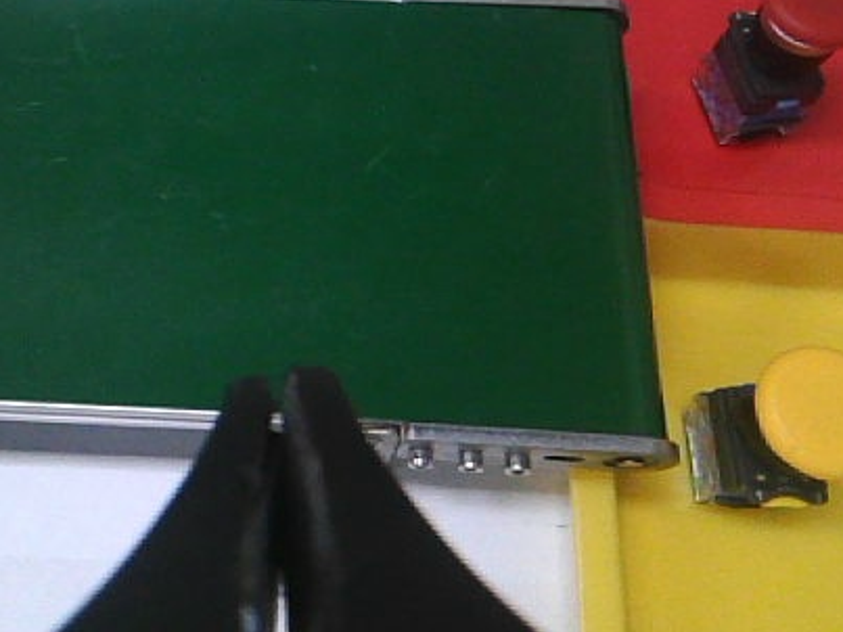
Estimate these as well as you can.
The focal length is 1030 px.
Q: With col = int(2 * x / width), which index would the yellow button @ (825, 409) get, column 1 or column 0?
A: Column 1
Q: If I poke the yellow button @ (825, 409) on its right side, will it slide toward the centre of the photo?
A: Yes
